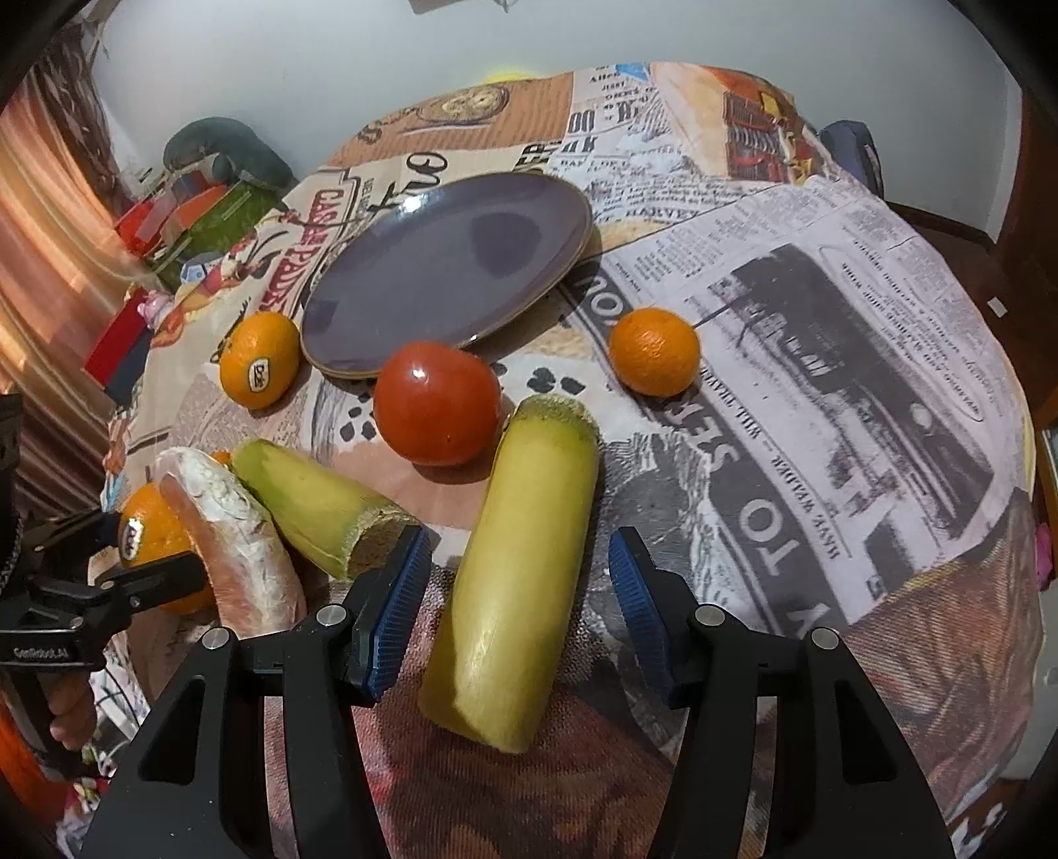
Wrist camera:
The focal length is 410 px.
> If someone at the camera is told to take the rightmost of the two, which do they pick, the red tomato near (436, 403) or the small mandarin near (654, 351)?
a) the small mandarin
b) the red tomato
a
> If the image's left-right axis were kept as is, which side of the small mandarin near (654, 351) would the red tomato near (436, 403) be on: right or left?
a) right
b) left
b
